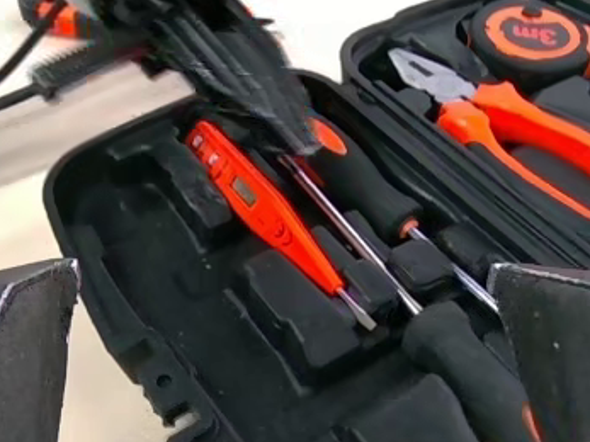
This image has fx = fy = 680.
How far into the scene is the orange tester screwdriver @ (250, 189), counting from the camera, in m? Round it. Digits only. 0.27
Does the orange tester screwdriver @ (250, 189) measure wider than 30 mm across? no
